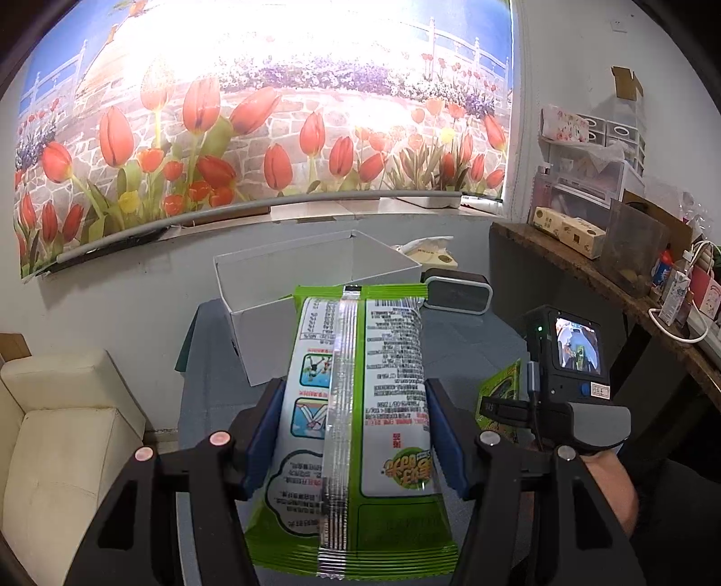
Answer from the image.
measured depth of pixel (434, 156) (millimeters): 633
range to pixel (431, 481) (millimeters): 81
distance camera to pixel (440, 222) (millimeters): 723
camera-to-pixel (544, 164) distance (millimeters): 697
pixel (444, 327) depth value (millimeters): 476
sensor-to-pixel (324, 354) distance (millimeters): 119
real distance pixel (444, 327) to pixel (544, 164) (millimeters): 768
